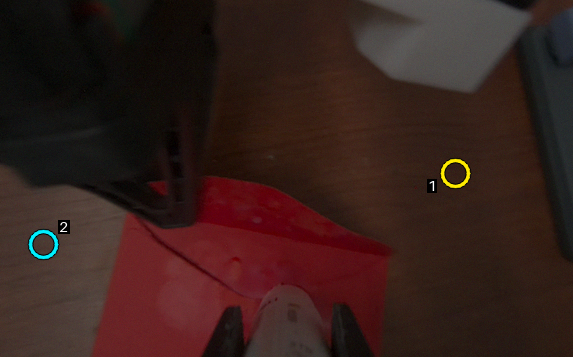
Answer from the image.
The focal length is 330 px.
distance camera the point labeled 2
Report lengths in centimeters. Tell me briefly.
The camera depth at the point labeled 2 is 13.7 centimetres.
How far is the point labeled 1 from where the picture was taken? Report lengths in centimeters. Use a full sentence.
The distance between the camera and the point labeled 1 comes out to 15.4 centimetres.
